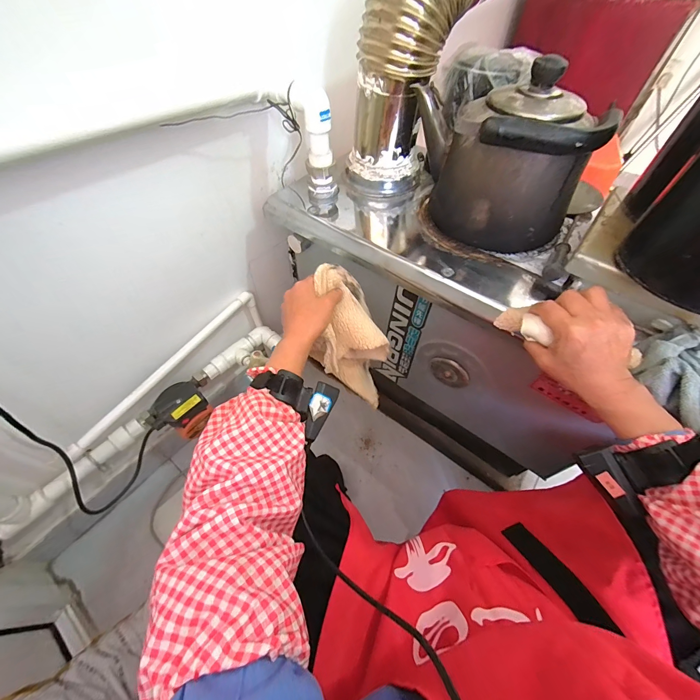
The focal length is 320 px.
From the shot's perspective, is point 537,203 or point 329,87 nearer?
point 537,203

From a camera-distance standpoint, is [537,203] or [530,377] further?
[530,377]

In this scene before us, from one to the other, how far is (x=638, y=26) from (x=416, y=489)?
1448mm

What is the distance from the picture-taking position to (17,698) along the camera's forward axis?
43.5 cm

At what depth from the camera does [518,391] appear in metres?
0.547

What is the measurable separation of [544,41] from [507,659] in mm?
1592

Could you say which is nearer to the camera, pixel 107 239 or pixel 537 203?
pixel 537 203

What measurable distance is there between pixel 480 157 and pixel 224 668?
55.2 centimetres

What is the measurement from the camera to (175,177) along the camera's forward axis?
0.568 meters

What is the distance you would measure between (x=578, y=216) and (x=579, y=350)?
349 millimetres

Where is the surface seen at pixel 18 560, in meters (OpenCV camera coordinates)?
(-0.654, 0.415, 0.624)

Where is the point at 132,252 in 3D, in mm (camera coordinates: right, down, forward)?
(-411, -184, 597)

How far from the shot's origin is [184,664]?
17.8 centimetres

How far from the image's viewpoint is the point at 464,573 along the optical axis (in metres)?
0.381

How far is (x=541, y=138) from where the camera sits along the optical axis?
35.8cm

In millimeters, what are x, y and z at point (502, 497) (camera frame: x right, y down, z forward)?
(276, 267, 573)

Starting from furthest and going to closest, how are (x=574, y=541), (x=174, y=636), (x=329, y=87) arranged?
(x=329, y=87)
(x=574, y=541)
(x=174, y=636)

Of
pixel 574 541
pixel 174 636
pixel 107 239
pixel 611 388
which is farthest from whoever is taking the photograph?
pixel 107 239

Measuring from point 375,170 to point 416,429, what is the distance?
2.148 feet

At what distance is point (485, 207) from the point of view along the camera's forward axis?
0.452 meters

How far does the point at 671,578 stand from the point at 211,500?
44.2 centimetres

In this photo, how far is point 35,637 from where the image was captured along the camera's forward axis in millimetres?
583

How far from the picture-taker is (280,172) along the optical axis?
0.665 meters
